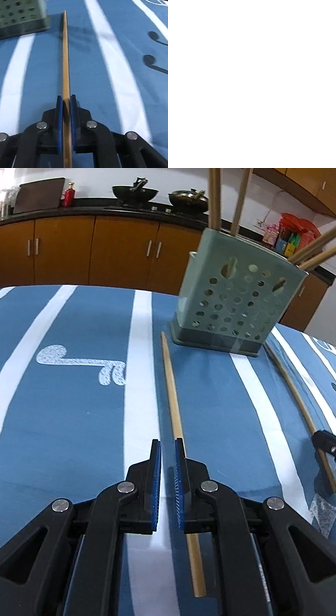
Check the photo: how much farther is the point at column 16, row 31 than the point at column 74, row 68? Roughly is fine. 36 millimeters.
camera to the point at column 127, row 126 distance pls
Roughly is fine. 119 millimeters.
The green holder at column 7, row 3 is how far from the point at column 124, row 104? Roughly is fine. 213 millimeters.
